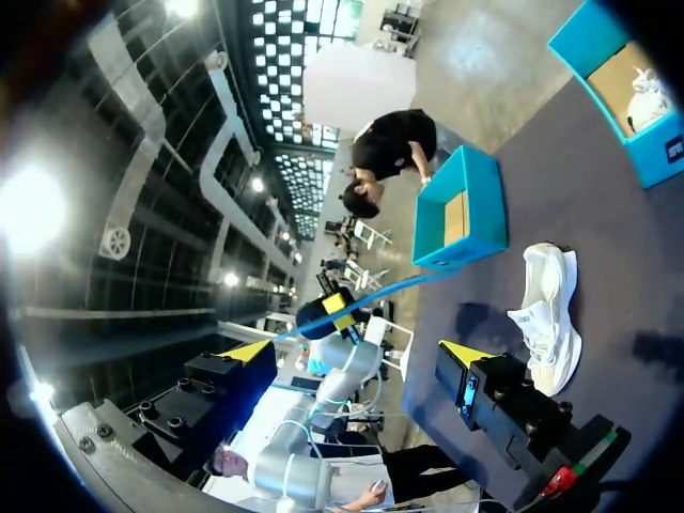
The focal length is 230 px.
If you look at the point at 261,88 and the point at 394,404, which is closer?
the point at 394,404

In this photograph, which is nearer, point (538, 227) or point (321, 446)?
point (538, 227)

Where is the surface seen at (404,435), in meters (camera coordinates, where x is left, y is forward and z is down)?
(-0.608, 2.218, 2.216)

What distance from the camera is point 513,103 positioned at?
1.222 m

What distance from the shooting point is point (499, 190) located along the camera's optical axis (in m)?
0.536

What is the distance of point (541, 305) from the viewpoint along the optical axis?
245 millimetres

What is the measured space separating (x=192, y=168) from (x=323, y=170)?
4360 millimetres

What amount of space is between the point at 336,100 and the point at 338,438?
7.213 meters

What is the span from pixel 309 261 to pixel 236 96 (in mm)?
5751

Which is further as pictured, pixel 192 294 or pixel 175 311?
pixel 192 294

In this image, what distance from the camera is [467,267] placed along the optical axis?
2.250ft

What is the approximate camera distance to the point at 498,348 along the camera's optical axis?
46.0 centimetres

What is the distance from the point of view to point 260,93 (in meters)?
4.673

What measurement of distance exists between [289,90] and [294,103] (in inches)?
18.59

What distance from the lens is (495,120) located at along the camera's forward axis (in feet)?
5.002

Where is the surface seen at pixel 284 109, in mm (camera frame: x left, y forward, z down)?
(2147, 5308, -4556)

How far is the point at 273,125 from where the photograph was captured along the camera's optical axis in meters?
5.889
